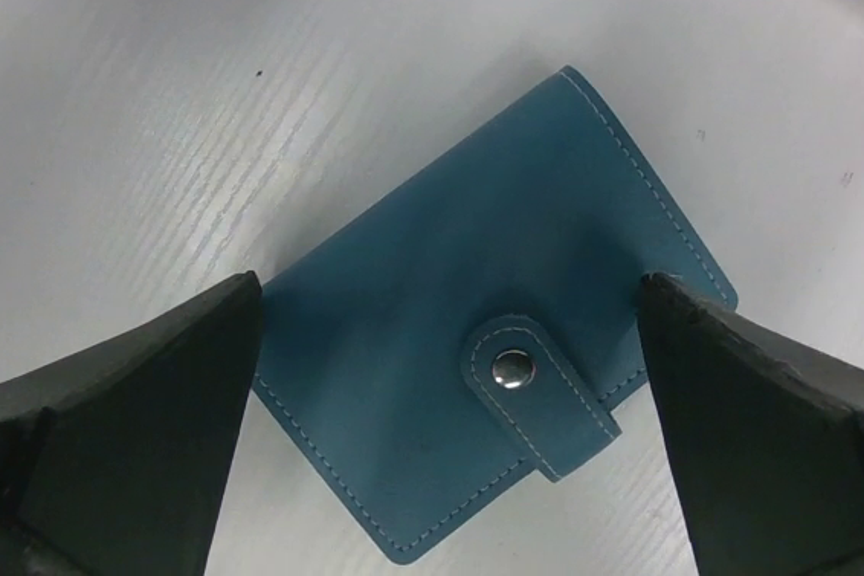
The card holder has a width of 10.3 centimetres.
